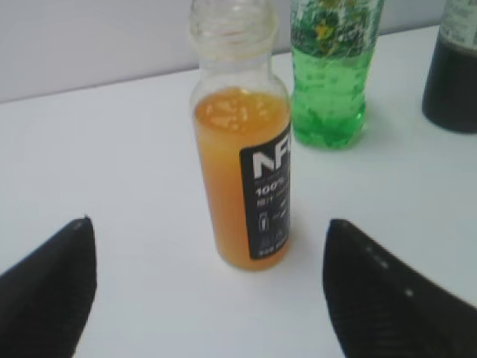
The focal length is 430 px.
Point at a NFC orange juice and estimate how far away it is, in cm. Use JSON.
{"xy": [242, 125], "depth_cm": 21.2}
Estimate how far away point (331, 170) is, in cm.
34.6
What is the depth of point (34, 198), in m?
0.35
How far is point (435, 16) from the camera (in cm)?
51.7
